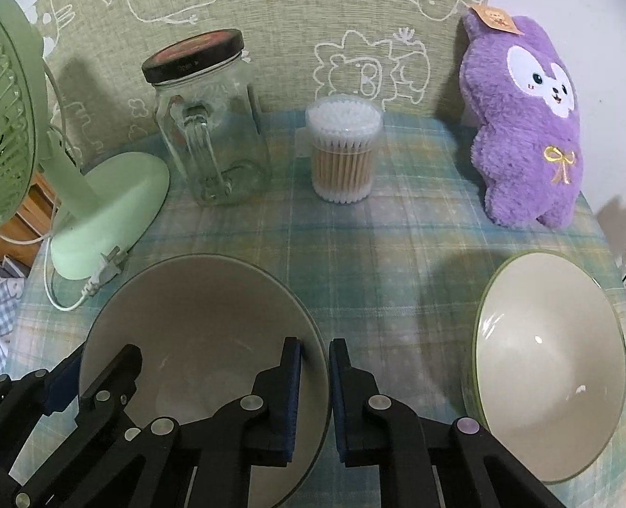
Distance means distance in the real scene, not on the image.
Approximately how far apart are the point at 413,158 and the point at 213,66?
0.673 ft

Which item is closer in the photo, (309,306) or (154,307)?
(154,307)

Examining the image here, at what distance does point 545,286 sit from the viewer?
12.7 cm

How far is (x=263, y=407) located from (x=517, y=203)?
0.791 ft

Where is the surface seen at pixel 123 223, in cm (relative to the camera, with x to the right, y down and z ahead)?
(-17.6, -3.1, 22.4)

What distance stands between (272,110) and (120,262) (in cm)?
23.1

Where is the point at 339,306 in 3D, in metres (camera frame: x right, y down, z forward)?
(0.018, 0.035, 0.190)

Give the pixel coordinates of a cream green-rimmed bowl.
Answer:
(552, 366)

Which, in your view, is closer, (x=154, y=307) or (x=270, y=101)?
(x=154, y=307)

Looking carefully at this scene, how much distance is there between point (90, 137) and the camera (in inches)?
11.56

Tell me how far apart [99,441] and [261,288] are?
3.77 inches

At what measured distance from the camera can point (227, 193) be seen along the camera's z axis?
225 millimetres

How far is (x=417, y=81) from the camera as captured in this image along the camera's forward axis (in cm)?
25.9

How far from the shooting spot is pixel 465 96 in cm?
20.9

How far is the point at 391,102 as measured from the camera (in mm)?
287

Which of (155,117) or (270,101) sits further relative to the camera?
(270,101)

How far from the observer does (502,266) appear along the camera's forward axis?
122 mm

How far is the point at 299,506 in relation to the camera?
4.70 inches
